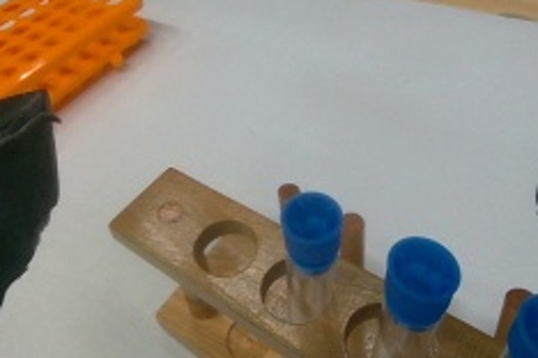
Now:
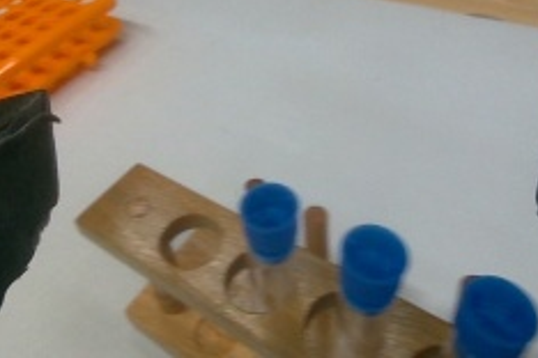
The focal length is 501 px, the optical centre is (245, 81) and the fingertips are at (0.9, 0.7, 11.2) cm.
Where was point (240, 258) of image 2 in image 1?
[276, 266]
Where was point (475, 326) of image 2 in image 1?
[530, 346]
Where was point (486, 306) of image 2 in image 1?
out of view
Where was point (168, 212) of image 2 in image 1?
[203, 217]
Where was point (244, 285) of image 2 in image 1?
[281, 294]
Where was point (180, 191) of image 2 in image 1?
[214, 196]
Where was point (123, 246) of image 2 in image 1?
[156, 252]
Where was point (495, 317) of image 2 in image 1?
out of view
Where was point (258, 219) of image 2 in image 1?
[300, 229]
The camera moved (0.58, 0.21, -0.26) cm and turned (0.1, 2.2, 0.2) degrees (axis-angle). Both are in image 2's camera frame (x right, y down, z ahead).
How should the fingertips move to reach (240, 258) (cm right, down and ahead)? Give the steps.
Same point in image 1: (276, 266)
Lens distortion: small
Corrected for the turn = (276, 266) rotated by (-0.1, -2.2, -0.2) degrees = (257, 267)
Shift in x = 257 - 240 = 17 px
Pixels from centre = 257 - 245 = 12 px
Depth = (focal length * move right - pixels from centre * move ahead) / shift = (501 * 0.58 - 12 * (-0.26)) / 17 = (290.58 - (-3.12)) / 17 = 293.7 / 17 = 17.3 cm
Right of the camera = (x - centre x) * depth / focal length = (240 - 245) * 17.3 / 501 = -0.2 cm
Down from the camera = (y - centre y) * depth / focal length = (258 - 81) * 17.3 / 501 = 6.1 cm
Offset = (right, down, depth) - fingertips = (-0.2, 6.1, 17.3) - (0.9, 0.7, 11.2) = (-1.1, 5.4, 6.1) cm
Between the fingers? no
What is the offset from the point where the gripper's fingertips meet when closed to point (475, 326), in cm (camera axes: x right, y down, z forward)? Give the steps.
Same point in image 1: (530, 346)
Lens distortion: small
Corrected for the turn = (530, 346) rotated by (-0.1, -2.2, -0.2) degrees = (506, 341)
Shift in x = 506 - 475 = 31 px
Pixels from centre = 506 - 245 = 261 px
Depth = (focal length * move right - pixels from centre * move ahead) / shift = (501 * 0.58 - 261 * (-0.26)) / 31 = (290.58 - (-67.86)) / 31 = 358.44 / 31 = 11.6 cm
Right of the camera = (x - centre x) * depth / focal length = (475 - 245) * 11.6 / 501 = 5.3 cm
Down from the camera = (y - centre y) * depth / focal length = (326 - 81) * 11.6 / 501 = 5.7 cm
Offset = (right, down, depth) - fingertips = (5.3, 5.7, 11.6) - (0.9, 0.7, 11.2) = (4.4, 5.0, 0.4) cm
Between the fingers? no
